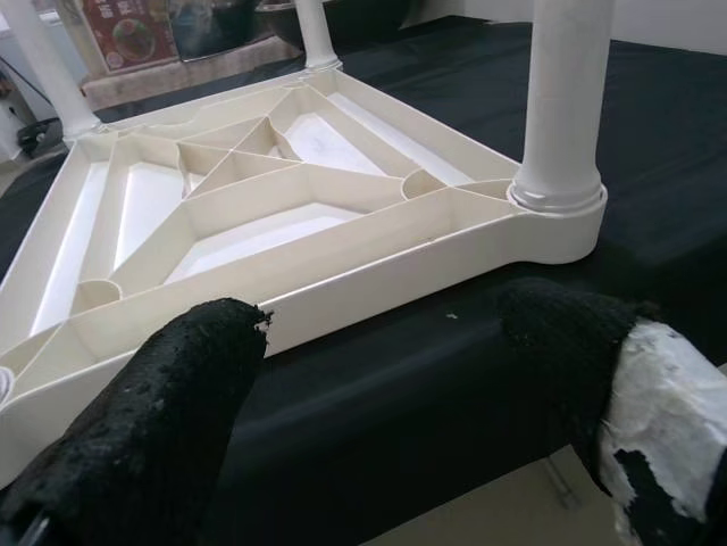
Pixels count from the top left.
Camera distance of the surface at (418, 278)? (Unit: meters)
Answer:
0.257 meters
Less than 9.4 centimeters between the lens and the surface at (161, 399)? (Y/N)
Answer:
Y
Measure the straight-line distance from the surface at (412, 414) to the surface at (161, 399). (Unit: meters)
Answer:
0.182 meters
